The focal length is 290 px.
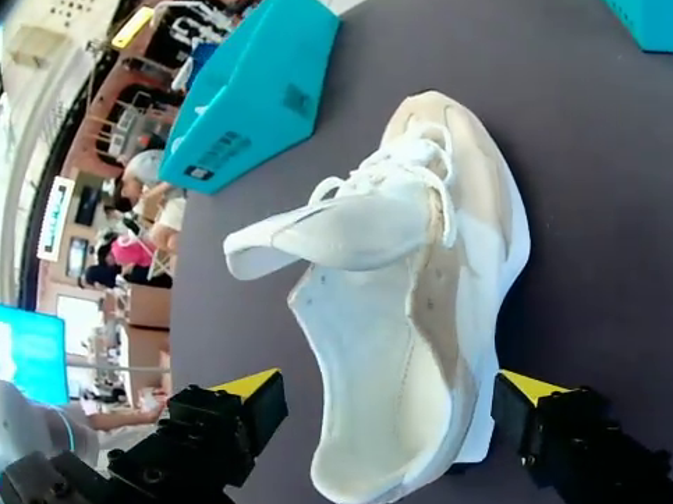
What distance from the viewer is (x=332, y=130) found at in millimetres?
354

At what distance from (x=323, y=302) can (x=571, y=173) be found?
0.194 metres

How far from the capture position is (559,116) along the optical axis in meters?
0.166

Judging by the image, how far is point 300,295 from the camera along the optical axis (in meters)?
0.147

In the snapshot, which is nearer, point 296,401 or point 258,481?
point 296,401

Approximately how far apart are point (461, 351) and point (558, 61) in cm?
26.8

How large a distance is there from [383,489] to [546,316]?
0.149 m

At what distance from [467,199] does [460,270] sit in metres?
0.047

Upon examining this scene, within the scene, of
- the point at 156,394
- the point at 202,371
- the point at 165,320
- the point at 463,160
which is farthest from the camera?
the point at 165,320

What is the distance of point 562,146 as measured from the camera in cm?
16.4

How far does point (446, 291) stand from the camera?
0.119 metres

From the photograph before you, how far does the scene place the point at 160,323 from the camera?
2.504m

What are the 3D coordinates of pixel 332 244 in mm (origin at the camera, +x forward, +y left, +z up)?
(89, 1, 2)

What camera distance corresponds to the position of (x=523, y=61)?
192 mm

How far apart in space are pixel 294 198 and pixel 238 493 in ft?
1.759

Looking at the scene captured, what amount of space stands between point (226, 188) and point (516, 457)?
61.2 centimetres

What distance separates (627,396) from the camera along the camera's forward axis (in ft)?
0.325

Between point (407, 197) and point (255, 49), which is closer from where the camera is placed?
point (407, 197)

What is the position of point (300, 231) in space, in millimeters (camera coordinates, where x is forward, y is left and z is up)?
(86, 11, 6)

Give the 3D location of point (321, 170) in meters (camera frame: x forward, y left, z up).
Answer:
(0.350, 0.021, 0.099)

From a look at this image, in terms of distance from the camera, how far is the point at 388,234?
10.6 cm

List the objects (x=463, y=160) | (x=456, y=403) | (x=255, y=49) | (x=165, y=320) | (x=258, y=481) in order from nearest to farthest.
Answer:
(x=456, y=403) < (x=463, y=160) < (x=255, y=49) < (x=258, y=481) < (x=165, y=320)

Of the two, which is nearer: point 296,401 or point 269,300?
point 296,401
